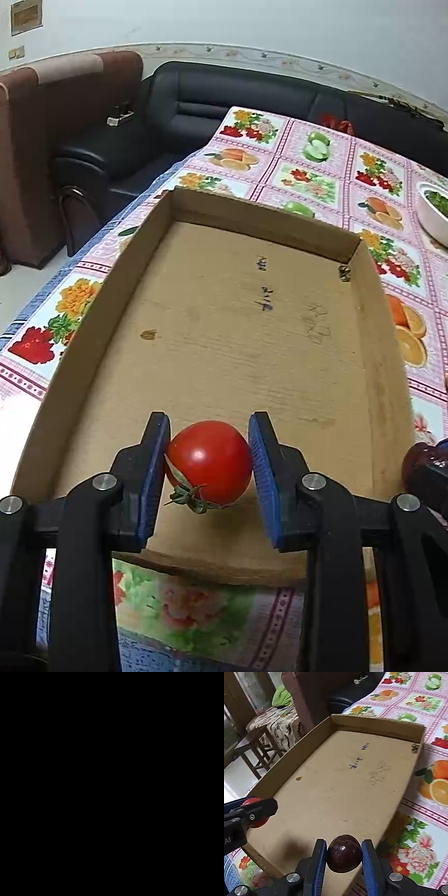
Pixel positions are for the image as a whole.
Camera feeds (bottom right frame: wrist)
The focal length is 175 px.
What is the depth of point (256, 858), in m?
0.18
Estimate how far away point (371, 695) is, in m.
0.45
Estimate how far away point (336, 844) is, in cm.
11.9
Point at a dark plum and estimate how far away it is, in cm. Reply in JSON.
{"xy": [344, 857], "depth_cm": 11.4}
